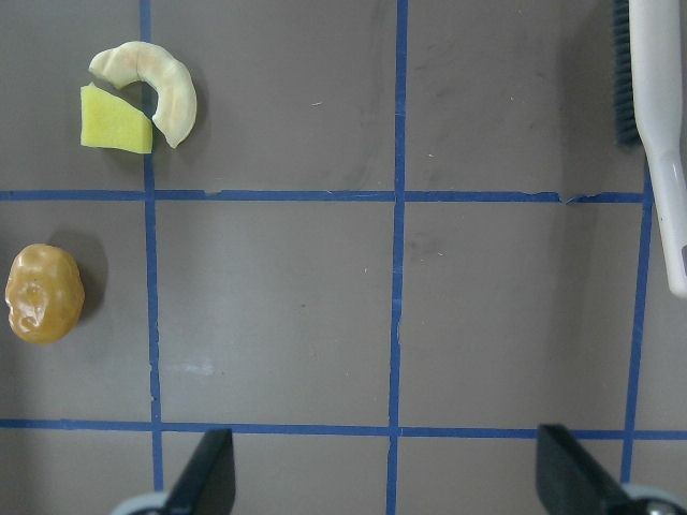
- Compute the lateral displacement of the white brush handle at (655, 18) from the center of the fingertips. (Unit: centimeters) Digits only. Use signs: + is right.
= +23.6
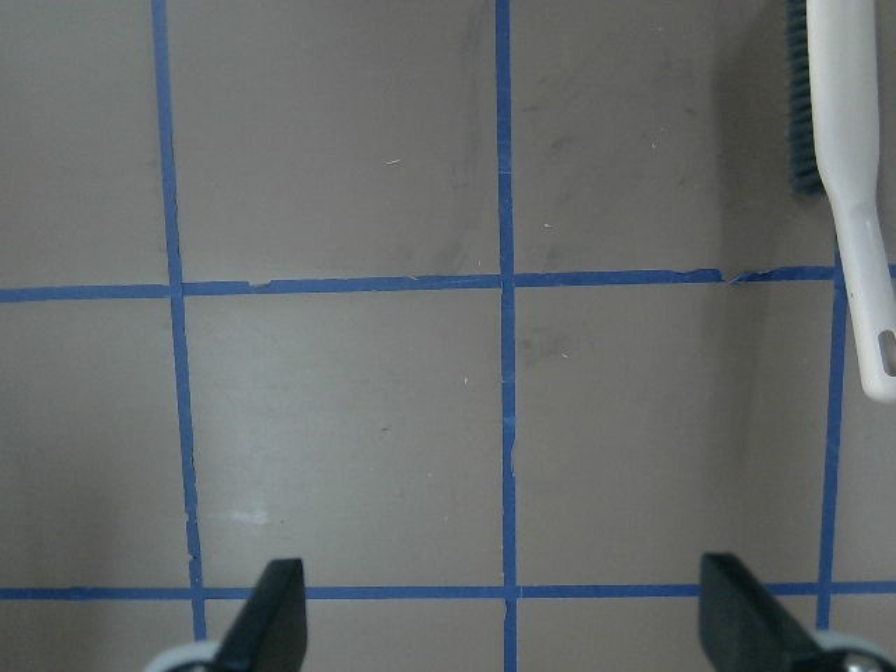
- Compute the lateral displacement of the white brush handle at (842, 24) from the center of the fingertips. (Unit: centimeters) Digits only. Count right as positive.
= +22.1
